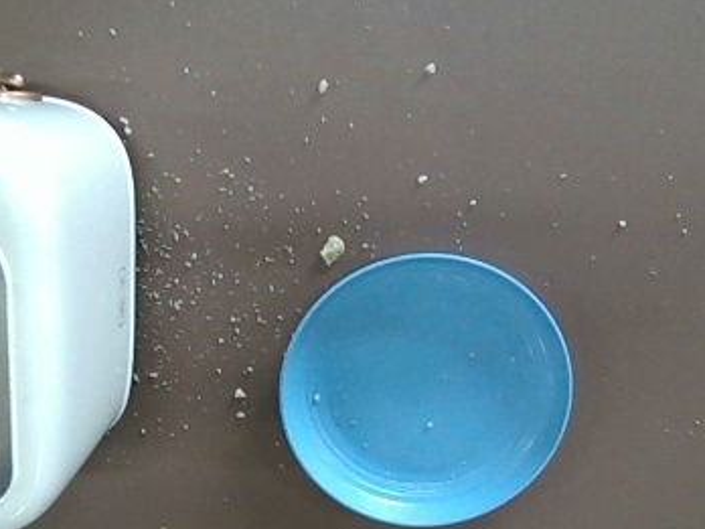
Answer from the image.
<question>How much distance separates the camera from the surface at 452,511?</question>
<answer>21.4in</answer>
<question>What's the distance between the surface at 298,9 and the surface at 495,386?</question>
<answer>11.0in</answer>
<question>From this vantage point, how far off is the surface at 703,258?</question>
<answer>21.0in</answer>
